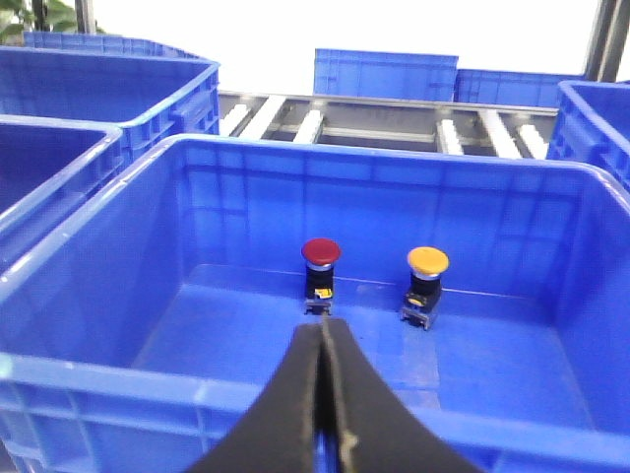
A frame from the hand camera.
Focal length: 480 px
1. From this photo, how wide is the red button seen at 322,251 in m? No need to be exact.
That'd be about 0.04 m.
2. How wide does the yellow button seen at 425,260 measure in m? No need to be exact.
0.04 m wide.
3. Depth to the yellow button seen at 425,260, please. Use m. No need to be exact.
The camera is 0.46 m from the yellow button seen at 425,260.
